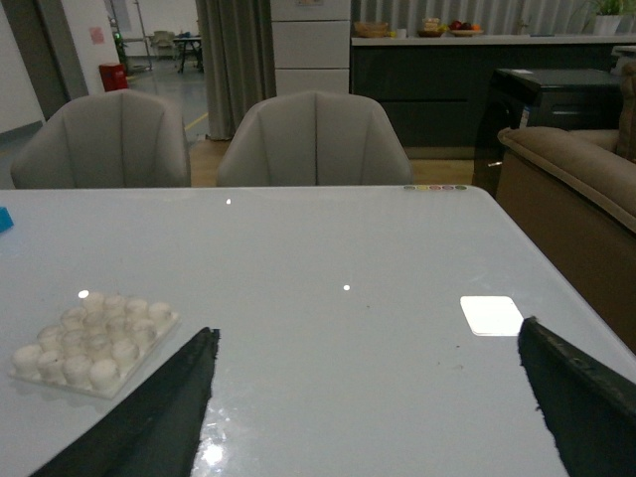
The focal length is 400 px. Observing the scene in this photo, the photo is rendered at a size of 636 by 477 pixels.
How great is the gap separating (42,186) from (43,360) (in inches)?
32.18

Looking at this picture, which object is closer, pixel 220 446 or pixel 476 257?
pixel 220 446

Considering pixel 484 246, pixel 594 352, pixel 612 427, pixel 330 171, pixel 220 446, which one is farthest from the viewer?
pixel 330 171

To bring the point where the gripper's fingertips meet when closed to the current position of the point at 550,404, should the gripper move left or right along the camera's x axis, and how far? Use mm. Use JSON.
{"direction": "right", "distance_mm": 43}

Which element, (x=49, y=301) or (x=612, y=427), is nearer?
(x=612, y=427)

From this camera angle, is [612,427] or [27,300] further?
[27,300]

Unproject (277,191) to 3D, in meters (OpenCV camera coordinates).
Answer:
(-0.090, -0.115, 0.876)

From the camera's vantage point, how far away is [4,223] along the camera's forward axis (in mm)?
736

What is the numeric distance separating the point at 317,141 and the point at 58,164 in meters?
0.694

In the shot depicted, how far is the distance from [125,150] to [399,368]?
3.078 feet

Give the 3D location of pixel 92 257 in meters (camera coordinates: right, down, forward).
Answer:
(-0.373, 0.024, 0.651)

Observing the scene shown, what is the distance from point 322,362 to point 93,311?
0.919 ft

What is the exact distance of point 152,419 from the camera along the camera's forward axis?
70mm

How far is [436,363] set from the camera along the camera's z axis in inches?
17.41

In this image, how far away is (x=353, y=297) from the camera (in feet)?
1.797

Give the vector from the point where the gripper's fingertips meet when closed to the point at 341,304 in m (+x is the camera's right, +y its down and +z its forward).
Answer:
(0.023, 0.060, 0.434)

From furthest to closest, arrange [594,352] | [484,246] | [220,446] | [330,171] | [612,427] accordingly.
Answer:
[330,171]
[484,246]
[594,352]
[220,446]
[612,427]

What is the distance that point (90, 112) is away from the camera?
103.6 centimetres

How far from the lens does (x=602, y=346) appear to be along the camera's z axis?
1.521 ft

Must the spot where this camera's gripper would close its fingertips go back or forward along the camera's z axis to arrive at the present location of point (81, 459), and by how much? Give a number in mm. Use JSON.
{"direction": "back", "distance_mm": 39}

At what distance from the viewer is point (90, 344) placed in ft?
1.387

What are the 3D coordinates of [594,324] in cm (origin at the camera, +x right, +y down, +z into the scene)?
(34.9, 10.2, 49.4)

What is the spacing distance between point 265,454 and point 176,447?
0.311 metres

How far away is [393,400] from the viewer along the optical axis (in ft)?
1.309

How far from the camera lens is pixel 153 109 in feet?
3.298

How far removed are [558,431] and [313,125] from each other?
96.9 centimetres

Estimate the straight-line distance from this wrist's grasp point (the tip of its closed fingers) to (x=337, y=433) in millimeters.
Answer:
310
